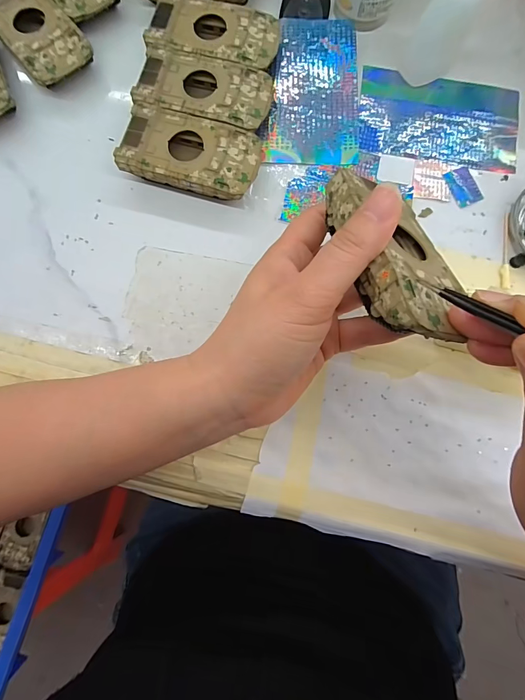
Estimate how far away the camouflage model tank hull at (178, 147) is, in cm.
26.9
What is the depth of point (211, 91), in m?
0.267
